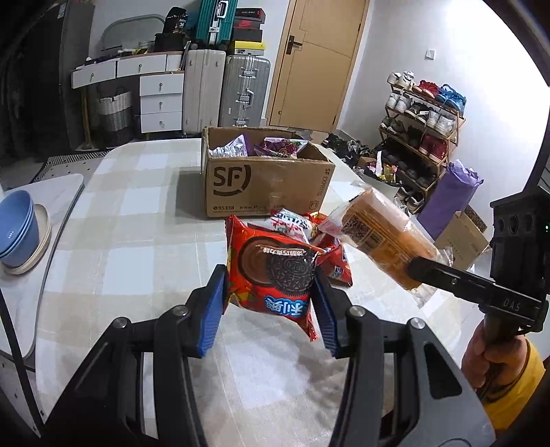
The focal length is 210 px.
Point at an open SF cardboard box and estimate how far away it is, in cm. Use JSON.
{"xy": [264, 182], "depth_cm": 40.0}
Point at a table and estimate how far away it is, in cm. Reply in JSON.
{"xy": [137, 224], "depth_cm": 36.8}
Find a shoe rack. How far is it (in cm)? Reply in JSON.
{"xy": [419, 130], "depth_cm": 161.3}
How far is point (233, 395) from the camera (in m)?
0.19
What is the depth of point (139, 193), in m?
0.44
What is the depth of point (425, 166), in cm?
167.9
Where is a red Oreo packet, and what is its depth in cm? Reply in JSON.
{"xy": [271, 275], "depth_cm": 10.7}
